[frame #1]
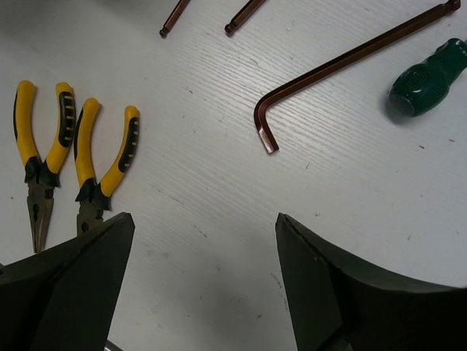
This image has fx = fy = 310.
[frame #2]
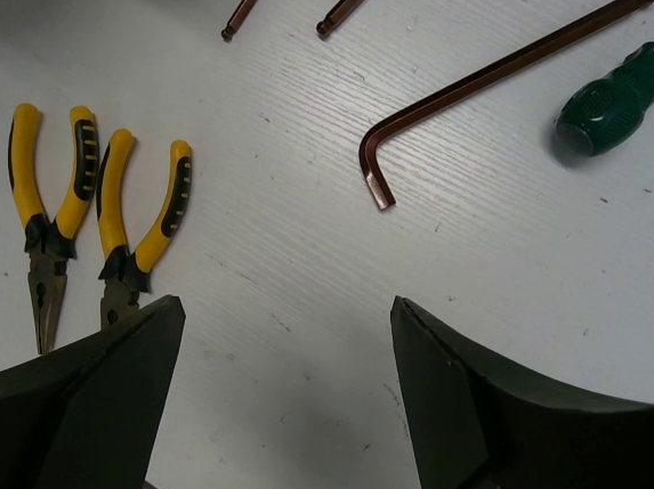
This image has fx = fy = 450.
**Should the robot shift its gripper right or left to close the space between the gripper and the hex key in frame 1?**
right

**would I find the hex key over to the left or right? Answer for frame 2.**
right

